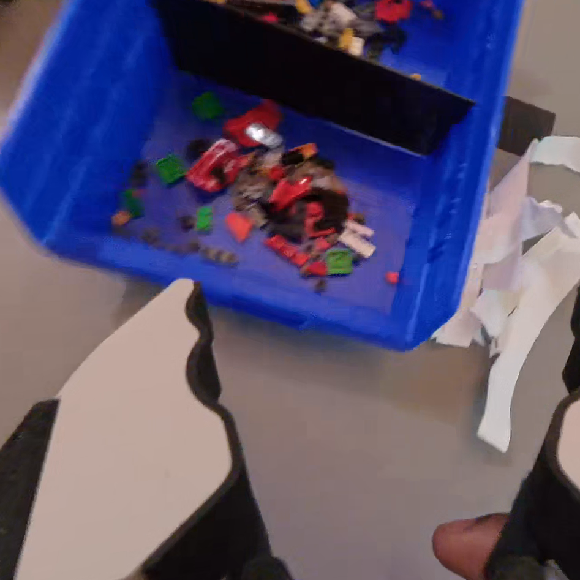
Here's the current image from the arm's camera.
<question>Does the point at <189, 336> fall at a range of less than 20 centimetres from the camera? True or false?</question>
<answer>True.</answer>
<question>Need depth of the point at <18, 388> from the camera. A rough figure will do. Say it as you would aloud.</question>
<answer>Thirty-three centimetres.</answer>
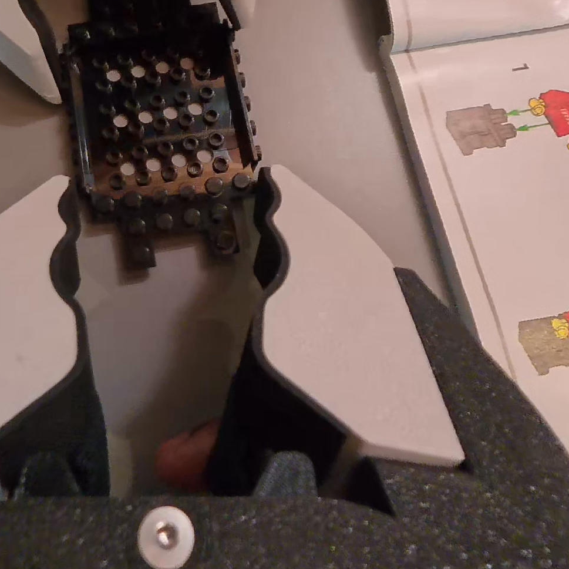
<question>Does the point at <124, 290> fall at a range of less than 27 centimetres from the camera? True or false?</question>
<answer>True.</answer>
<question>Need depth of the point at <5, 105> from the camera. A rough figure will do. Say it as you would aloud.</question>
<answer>Thirteen centimetres.</answer>
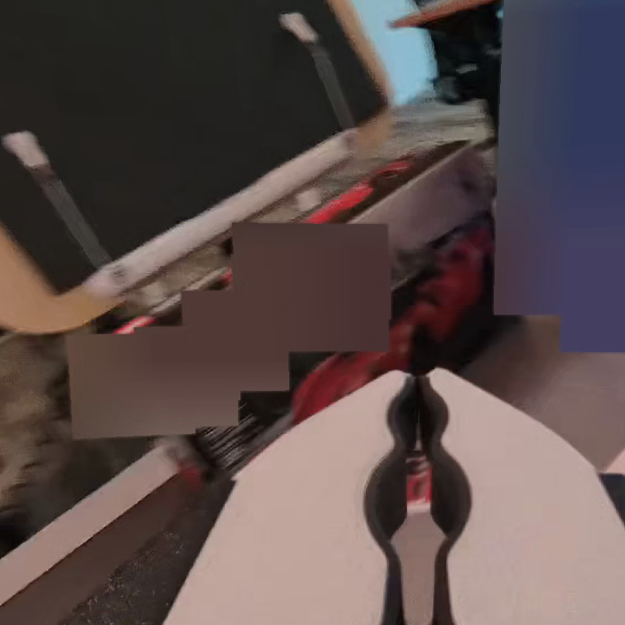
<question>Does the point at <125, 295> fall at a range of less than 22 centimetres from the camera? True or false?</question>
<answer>False.</answer>
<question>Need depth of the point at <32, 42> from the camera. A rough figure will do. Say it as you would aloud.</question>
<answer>Forty-three centimetres.</answer>
